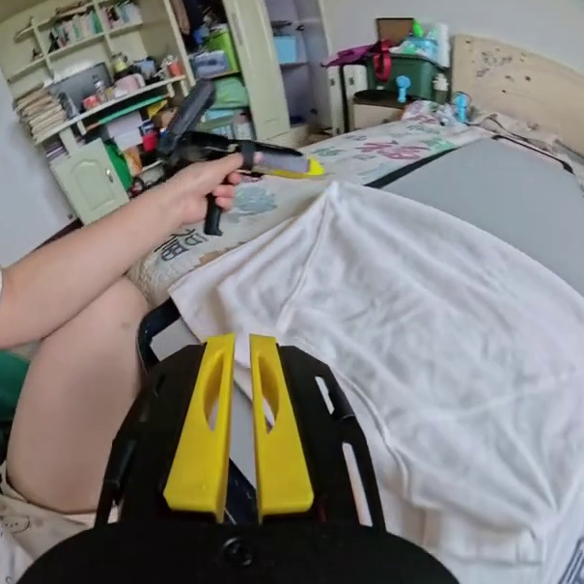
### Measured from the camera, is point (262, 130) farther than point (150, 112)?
yes

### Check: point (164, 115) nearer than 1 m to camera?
no

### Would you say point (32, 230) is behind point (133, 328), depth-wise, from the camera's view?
yes

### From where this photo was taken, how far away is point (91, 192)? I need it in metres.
1.86 m

